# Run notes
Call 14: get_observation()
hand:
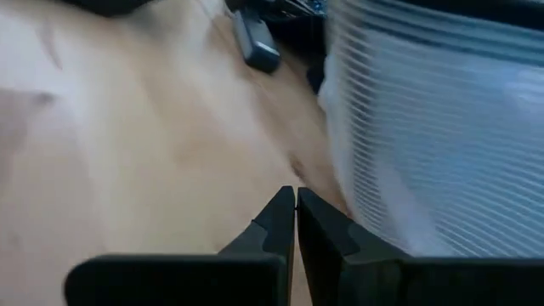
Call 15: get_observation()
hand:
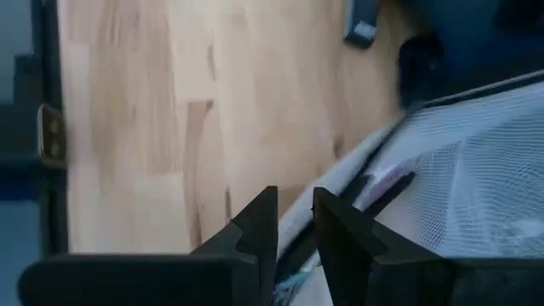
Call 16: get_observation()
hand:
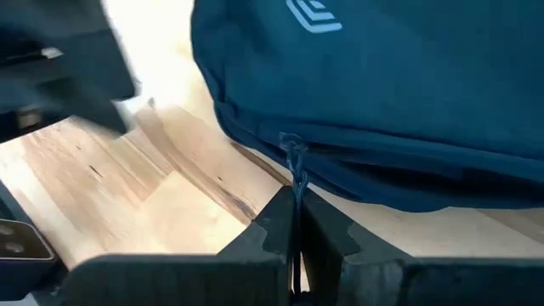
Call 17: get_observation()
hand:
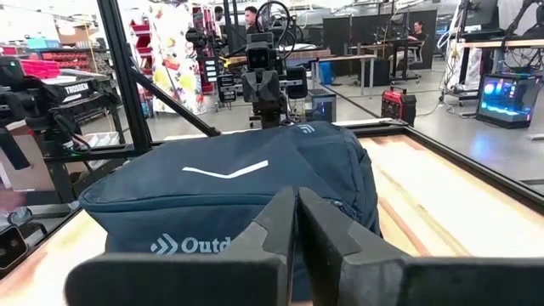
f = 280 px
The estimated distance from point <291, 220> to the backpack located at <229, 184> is 0.25 m.
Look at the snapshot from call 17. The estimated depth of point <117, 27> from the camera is 0.68 m.
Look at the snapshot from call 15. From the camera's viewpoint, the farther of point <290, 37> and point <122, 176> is point <290, 37>.
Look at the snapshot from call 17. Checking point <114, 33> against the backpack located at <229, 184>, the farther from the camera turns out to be point <114, 33>.
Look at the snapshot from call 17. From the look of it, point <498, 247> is 0.33 m from the camera.
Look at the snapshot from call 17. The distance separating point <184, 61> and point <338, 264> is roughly 5.31 m.
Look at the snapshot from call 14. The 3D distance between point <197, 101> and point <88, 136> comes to 0.08 m.
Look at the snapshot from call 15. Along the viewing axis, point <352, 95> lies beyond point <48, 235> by 0.13 m.
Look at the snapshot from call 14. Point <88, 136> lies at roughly 0.13 m from the camera.
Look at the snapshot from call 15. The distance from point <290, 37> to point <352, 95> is 0.11 m.
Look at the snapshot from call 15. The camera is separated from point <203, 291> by 0.03 m.
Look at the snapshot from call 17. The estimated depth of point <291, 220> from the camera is 0.07 m.
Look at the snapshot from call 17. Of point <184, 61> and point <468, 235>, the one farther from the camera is point <184, 61>.
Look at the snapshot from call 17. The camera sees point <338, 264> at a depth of 0.06 m.
